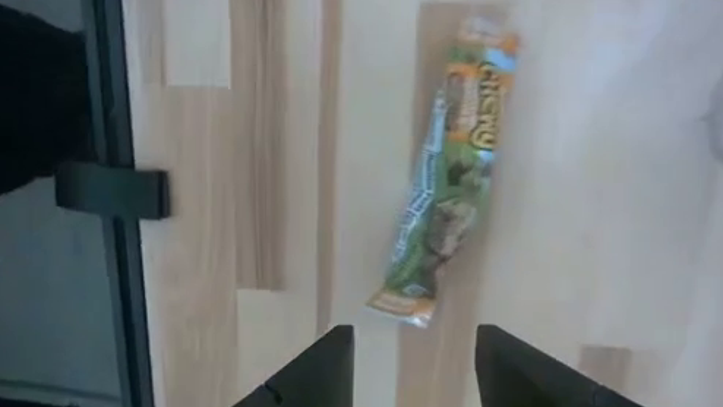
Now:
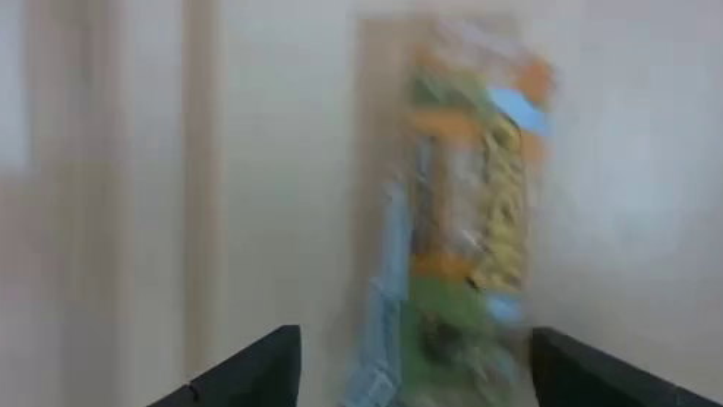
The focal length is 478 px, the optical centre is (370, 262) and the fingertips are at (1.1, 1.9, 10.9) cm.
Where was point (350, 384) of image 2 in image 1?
[407, 197]
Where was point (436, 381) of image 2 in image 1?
[452, 193]
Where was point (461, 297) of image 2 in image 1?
[466, 150]
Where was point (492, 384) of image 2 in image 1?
[479, 190]
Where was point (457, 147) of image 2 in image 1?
[468, 79]
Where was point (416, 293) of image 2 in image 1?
[445, 148]
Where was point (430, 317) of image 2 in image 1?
[451, 159]
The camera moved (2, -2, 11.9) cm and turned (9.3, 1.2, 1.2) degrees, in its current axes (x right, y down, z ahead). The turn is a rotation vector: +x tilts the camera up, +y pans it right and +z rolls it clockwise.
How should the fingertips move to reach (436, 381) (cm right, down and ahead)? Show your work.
Match in image 1: (452, 193)
Lens distortion: small
With the camera's turn undone = (452, 193) rotated by (-9.3, -1.2, -1.2) degrees = (440, 270)
Parallax in y = 270 - 381 = -111 px
Pixels from centre = 270 - 262 = 8 px
Depth = (focal length * move down - pixels from centre * move ahead) / parallax = (478 * (-2) - 8 * 11.9) / (-111) = (-956 - 95.2) / (-111) = -1051.2 / (-111) = 9.5 cm
Right of the camera = (x - centre x) * depth / focal length = (436 - 370) * 9.5 / 478 = 1.3 cm
Down from the camera = (y - centre y) * depth / focal length = (381 - 262) * 9.5 / 478 = 2.4 cm
Offset = (right, down, depth) - fingertips = (1.3, 2.4, 9.5) - (1.1, 1.9, 10.9) = (0.2, 0.5, -1.4) cm
Between the fingers? yes
